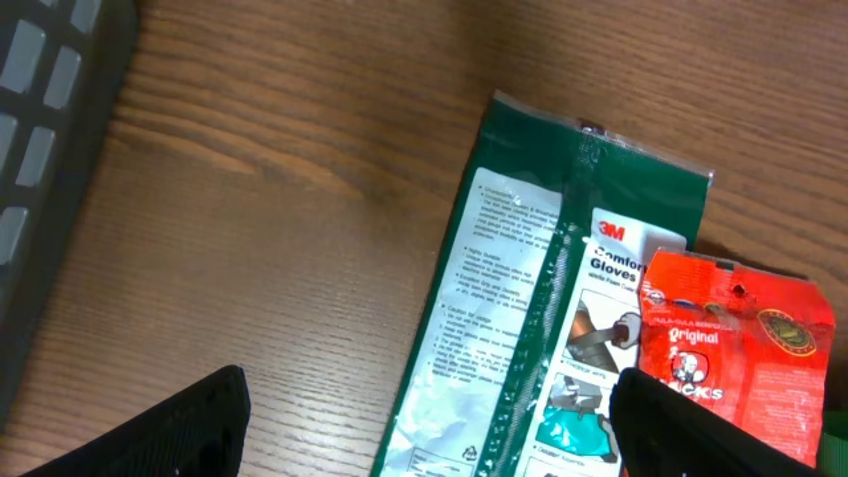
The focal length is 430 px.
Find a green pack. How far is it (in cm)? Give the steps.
Location: (573, 204)
Opposite edges: (432, 283), (637, 349)
Size in the image = sqrt((637 - 432)**2 + (349 - 283)**2) = 215 px
Physical size ~ 11.6 cm
Distance = focal length * physical size / size in the image = 430 * 11.6 / 215 = 23.2 cm
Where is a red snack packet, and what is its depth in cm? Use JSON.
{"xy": [737, 319], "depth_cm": 22.7}
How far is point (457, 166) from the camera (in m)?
0.250
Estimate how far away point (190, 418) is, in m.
0.075
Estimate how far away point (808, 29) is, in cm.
26.7
